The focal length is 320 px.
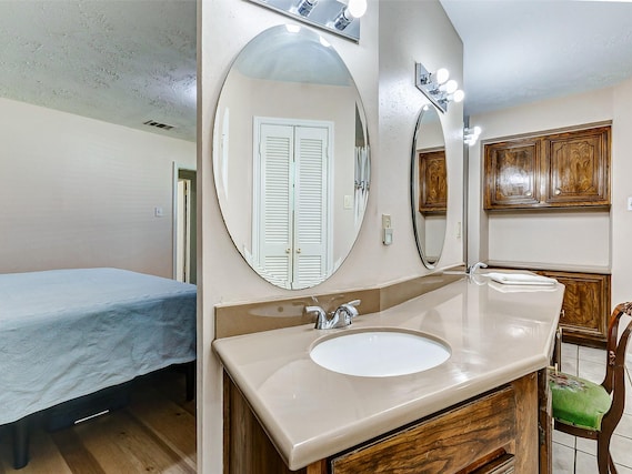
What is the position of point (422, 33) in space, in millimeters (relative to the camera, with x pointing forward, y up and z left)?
(1643, 1056, -555)

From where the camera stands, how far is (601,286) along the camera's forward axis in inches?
117

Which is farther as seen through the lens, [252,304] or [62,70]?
[62,70]

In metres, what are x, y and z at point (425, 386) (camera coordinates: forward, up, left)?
(0.64, -0.30, -0.22)

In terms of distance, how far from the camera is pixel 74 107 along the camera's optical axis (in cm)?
303

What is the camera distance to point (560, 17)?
1970 millimetres

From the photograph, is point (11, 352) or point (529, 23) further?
point (529, 23)

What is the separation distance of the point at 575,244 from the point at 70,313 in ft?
14.1

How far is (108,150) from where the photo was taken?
344cm

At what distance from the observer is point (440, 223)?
1848 mm

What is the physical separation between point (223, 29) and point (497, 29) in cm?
203

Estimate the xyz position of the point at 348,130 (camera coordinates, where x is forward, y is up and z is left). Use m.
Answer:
(1.21, 0.41, -0.12)

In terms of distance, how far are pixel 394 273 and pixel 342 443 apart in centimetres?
96

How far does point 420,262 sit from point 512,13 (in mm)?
1684

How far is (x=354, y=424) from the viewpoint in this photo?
20.5 inches

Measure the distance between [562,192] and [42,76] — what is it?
4.67 metres

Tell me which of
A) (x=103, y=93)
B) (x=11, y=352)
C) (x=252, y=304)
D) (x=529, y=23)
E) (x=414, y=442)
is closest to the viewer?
(x=414, y=442)

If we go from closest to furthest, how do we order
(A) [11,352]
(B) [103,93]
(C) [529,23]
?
(A) [11,352], (C) [529,23], (B) [103,93]

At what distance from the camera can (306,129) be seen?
1.14m

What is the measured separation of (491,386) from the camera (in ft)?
2.27

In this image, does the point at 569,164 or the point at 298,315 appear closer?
the point at 298,315

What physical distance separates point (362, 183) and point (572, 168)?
3.05m

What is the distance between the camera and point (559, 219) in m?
3.39
